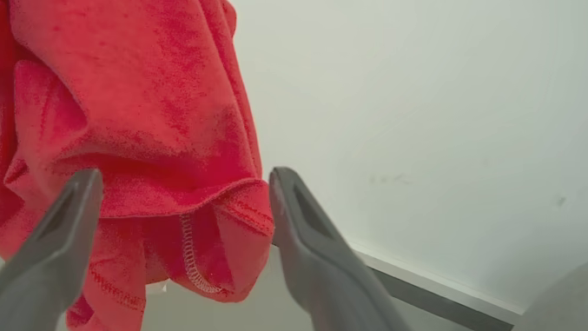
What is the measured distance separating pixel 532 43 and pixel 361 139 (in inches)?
8.45

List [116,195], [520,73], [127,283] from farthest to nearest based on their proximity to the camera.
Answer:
[520,73] > [127,283] > [116,195]

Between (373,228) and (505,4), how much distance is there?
330 mm

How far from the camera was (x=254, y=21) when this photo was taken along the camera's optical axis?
1.944ft

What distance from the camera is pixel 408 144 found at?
0.589 metres

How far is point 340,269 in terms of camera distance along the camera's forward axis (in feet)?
0.275

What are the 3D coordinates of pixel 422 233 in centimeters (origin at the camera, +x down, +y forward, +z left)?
(9.5, 63.7, -17.4)

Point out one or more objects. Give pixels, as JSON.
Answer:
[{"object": "red garment", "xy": [78, 43]}]

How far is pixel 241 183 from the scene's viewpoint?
15.0 cm

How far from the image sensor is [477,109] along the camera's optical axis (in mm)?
540

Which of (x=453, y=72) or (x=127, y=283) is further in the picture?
(x=453, y=72)

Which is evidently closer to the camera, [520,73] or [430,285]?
[520,73]

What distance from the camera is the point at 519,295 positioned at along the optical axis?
0.621 metres

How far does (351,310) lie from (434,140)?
0.526 m

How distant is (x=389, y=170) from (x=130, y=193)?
51.3cm

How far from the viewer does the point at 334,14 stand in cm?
55.2

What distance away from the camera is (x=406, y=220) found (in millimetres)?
636

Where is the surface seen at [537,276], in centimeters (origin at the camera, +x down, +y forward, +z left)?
(14.2, 60.1, -30.4)
